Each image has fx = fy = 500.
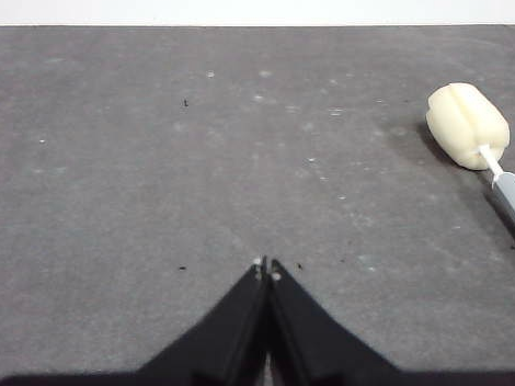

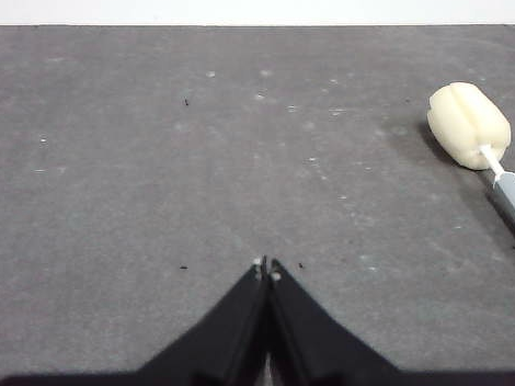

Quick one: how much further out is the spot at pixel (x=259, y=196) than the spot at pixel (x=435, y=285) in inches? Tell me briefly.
2.9 inches farther.

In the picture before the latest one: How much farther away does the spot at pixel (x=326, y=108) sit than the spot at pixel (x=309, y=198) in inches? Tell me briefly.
Approximately 5.4 inches.

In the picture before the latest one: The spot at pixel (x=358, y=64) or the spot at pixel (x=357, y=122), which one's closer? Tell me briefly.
The spot at pixel (x=357, y=122).

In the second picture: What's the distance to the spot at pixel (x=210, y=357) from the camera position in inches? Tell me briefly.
Estimated at 3.3 inches.

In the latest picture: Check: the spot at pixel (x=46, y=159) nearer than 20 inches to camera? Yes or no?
Yes.

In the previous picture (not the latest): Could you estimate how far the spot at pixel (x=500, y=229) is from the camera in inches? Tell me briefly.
13.7 inches from the camera.

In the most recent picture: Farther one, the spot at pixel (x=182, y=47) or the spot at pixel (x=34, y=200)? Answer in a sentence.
I think the spot at pixel (x=182, y=47).

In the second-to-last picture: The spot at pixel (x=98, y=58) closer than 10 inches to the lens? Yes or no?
No.

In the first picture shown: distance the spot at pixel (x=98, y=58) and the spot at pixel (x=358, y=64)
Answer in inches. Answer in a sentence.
It's about 12.7 inches.

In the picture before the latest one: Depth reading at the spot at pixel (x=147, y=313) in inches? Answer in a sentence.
I'd say 11.0 inches.

